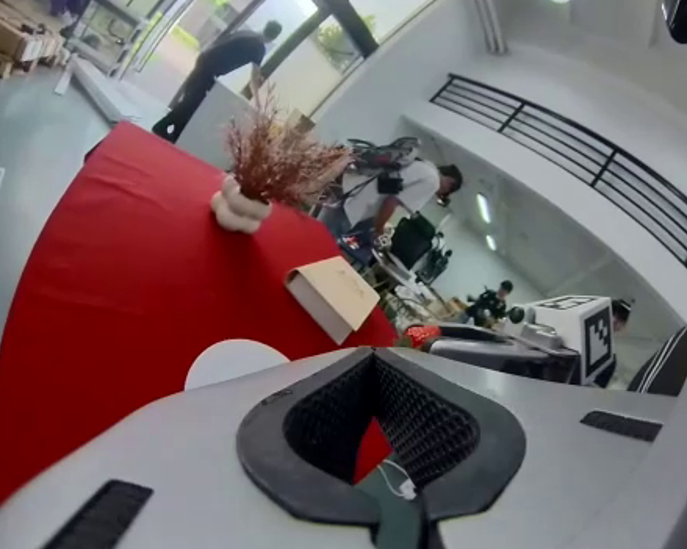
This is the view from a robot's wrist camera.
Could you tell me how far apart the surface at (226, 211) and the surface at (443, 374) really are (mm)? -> 409 millimetres.
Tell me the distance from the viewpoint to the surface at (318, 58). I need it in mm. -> 2372 millimetres.
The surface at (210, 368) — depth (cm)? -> 21.6 centimetres.
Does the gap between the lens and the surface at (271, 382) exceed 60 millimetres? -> Yes.
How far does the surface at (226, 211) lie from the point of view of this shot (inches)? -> 15.1 inches.
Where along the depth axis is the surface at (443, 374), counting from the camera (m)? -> 0.088 metres.
